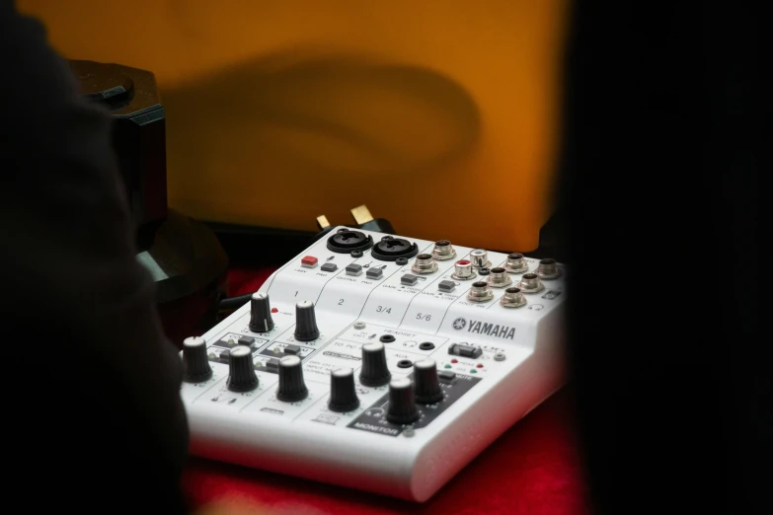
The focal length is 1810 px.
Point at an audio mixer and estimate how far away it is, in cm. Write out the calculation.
Position in the image: (376, 363)
Opposite edges: (187, 407), (560, 319)
Size in pixels = sqrt((560 - 187)^2 + (407 - 319)^2) = 383 px
Physical size ≈ 19.0 cm
Distance = focal length * physical size / size in pixels = 1810 * 19.0 / 383 = 89.8 cm
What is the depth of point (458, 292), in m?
0.946
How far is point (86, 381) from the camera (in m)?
0.628
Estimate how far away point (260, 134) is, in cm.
114.0
